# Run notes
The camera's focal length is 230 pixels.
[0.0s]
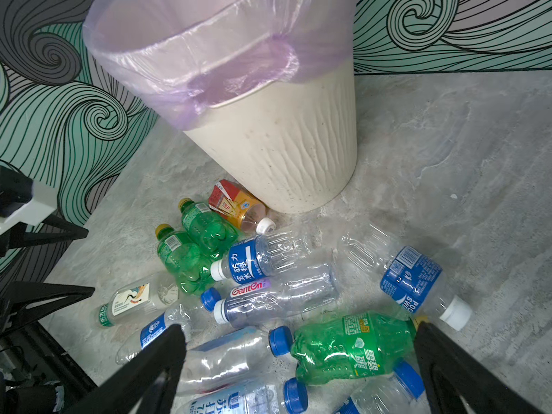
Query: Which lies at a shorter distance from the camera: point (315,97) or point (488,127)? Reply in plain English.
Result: Point (315,97) is closer to the camera.
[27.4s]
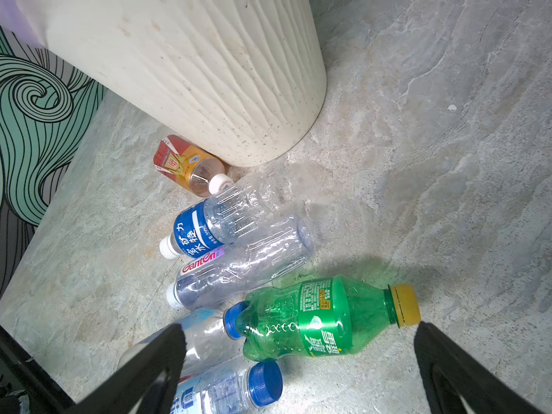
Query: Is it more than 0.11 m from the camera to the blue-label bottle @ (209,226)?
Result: yes
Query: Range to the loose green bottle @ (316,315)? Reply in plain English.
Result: Approximately 0.187 m.
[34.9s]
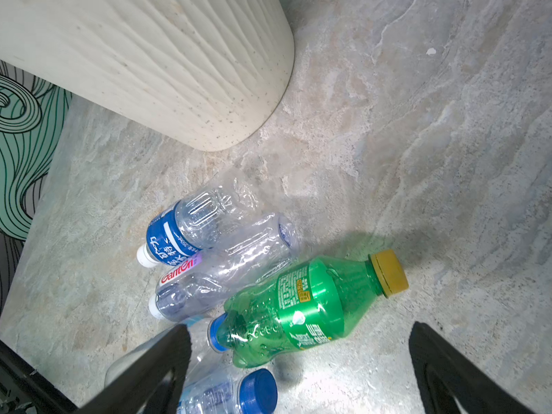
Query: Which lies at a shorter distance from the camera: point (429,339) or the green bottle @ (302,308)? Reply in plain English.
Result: The nearer one is point (429,339).
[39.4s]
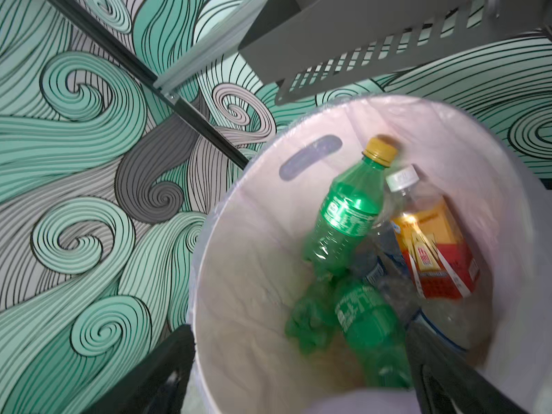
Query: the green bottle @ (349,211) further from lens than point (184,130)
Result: no
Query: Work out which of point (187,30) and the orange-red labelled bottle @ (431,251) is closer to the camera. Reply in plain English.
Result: Going with the orange-red labelled bottle @ (431,251).
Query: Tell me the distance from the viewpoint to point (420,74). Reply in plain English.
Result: Its depth is about 0.305 m.
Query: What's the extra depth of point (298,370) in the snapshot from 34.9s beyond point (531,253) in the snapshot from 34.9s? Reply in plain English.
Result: The gap is 0.069 m.
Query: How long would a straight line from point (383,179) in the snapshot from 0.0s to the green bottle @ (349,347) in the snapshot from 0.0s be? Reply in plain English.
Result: 0.249 m
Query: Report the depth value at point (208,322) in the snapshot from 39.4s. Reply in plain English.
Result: Around 0.221 m.
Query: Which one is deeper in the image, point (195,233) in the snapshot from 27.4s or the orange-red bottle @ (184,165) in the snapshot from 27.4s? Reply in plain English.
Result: The orange-red bottle @ (184,165) in the snapshot from 27.4s is more distant.
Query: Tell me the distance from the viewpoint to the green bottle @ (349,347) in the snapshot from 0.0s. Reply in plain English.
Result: The depth is 0.249 m.
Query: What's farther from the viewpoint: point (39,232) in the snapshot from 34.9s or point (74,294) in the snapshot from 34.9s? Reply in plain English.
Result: My answer is point (39,232) in the snapshot from 34.9s.
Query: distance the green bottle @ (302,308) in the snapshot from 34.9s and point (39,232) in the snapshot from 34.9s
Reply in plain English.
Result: 0.662 m or so.
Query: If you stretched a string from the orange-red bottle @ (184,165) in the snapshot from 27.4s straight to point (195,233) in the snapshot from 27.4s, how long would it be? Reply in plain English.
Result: About 0.099 m, straight-line.
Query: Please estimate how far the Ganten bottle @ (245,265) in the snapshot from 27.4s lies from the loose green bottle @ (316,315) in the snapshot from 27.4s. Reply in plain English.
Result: My estimate is 0.092 m.
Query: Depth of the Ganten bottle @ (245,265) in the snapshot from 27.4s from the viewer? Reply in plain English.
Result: The depth is 0.249 m.
